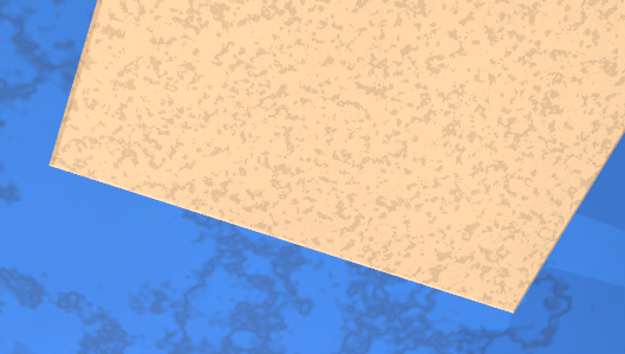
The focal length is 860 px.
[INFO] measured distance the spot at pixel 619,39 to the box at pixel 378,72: 3.5 centimeters
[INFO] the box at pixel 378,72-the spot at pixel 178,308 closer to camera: the box at pixel 378,72
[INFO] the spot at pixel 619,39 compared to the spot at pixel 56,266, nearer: the spot at pixel 619,39
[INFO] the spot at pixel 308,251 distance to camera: 24.5 centimeters
